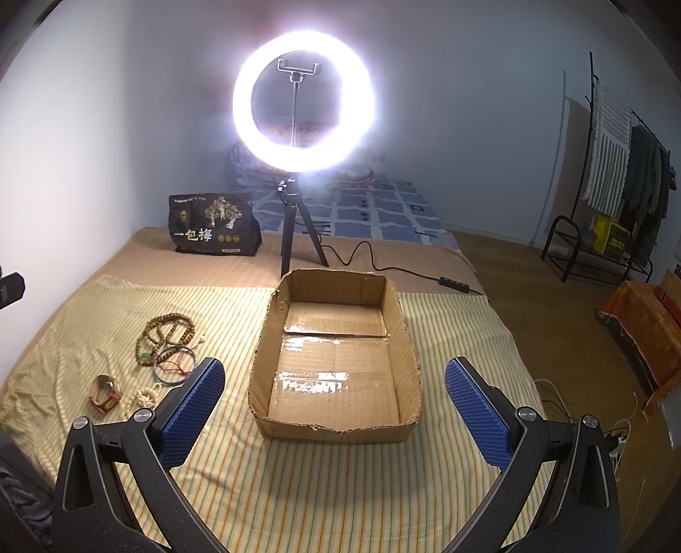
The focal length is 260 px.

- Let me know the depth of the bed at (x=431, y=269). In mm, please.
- 584 mm
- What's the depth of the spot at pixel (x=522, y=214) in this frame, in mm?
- 1574 mm
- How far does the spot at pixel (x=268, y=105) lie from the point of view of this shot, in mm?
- 382 mm
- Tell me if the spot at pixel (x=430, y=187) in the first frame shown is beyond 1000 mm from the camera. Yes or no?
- yes
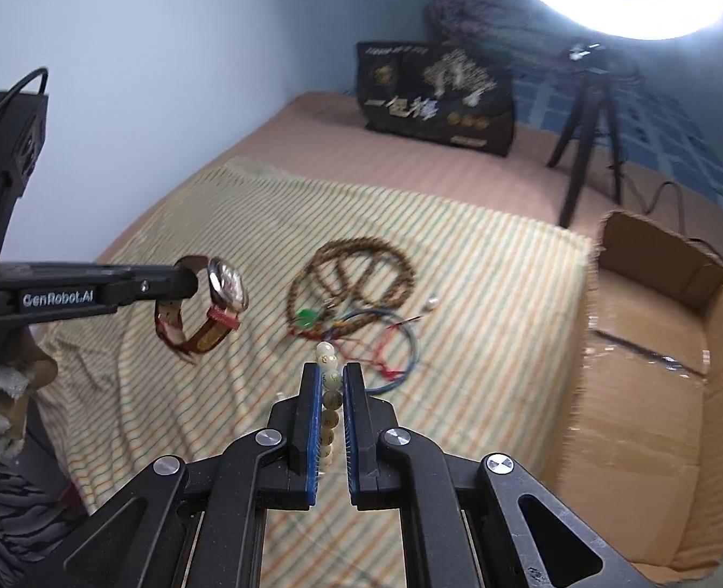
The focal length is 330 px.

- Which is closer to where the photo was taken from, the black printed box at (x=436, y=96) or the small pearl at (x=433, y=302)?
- the small pearl
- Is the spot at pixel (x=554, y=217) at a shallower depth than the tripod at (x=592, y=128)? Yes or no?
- no
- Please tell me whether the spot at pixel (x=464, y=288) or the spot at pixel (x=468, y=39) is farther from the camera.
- the spot at pixel (x=468, y=39)
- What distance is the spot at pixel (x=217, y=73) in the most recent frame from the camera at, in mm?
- 442 mm
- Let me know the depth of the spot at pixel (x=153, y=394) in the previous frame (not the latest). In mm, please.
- 264 mm
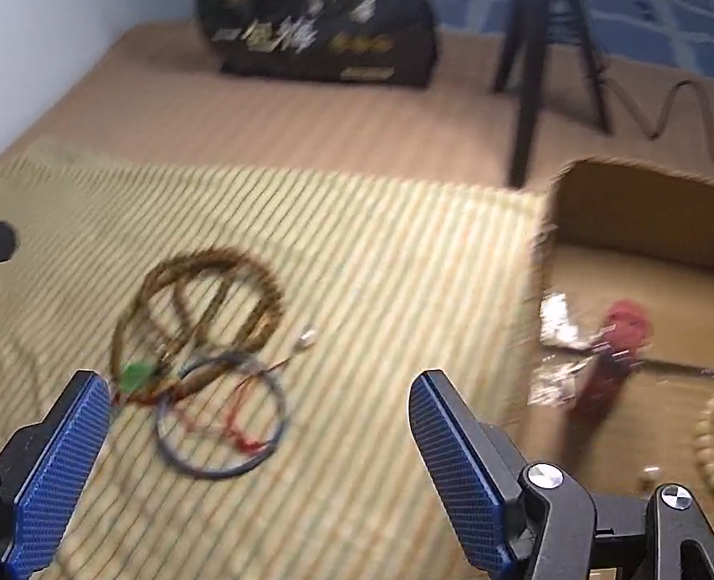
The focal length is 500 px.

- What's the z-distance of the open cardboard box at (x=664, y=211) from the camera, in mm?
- 253 mm
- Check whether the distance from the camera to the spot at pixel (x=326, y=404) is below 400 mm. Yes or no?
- yes
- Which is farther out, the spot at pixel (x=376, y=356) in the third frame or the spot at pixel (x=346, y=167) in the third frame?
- the spot at pixel (x=346, y=167) in the third frame
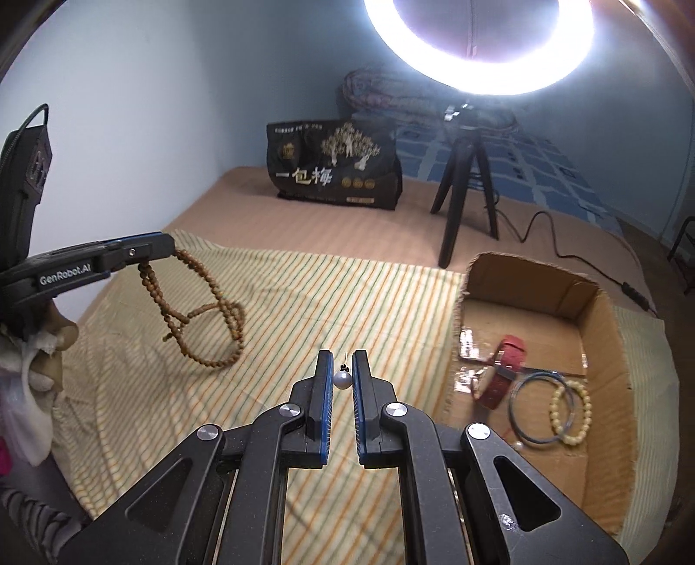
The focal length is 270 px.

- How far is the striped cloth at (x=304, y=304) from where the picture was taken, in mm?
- 294 mm
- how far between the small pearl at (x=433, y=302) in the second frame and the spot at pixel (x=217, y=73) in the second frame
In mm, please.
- 525 mm
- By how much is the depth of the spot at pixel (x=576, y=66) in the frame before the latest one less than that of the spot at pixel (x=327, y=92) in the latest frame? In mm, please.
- 421 mm
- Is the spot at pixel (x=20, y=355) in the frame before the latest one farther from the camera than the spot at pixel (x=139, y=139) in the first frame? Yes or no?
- no
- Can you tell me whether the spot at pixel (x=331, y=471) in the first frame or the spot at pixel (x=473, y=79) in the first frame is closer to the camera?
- the spot at pixel (x=331, y=471) in the first frame
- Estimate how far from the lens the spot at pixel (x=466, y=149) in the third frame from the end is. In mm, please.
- 421 mm
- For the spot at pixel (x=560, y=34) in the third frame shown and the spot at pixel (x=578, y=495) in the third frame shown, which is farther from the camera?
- the spot at pixel (x=560, y=34) in the third frame shown
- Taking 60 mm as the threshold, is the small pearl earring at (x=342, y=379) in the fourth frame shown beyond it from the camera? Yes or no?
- yes
